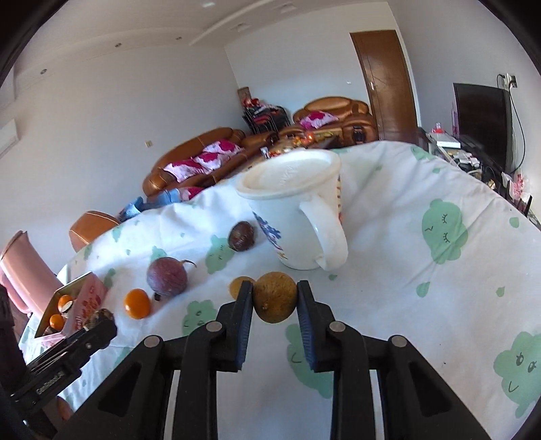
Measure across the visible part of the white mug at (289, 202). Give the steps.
Physical size ≈ 12.3 cm
Edges: (286, 153), (295, 268)
Size in pixels = √((295 − 286)² + (268 − 153)²) = 115 px
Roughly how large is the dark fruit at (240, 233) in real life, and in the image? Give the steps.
Physical size ≈ 3.8 cm
Edges: (240, 221), (241, 251)
Size in pixels = √((241 − 240)² + (251 − 221)²) = 30 px
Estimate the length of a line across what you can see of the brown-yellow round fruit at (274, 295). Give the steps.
Physical size ≈ 2.9 cm
Edges: (274, 271), (274, 323)
Size in pixels = 323 − 271 = 52 px
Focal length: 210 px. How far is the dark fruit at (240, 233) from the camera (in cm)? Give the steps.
Depth = focal length × physical size ÷ size in pixels = 210 × 3.8 ÷ 30 = 26.6 cm
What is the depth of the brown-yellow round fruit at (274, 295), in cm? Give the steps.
Depth = focal length × physical size ÷ size in pixels = 210 × 2.9 ÷ 52 = 11.7 cm
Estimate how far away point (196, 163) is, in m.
2.402
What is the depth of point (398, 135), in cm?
313.1
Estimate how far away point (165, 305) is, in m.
0.221
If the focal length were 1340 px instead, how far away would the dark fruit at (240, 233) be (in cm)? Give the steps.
Depth = focal length × physical size ÷ size in pixels = 1340 × 3.8 ÷ 30 = 169.7 cm
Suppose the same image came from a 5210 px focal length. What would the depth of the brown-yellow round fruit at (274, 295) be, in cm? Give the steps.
Depth = focal length × physical size ÷ size in pixels = 5210 × 2.9 ÷ 52 = 290.6 cm
